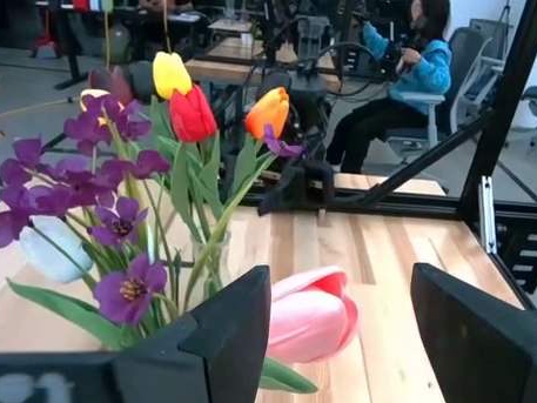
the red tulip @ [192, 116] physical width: 34 mm
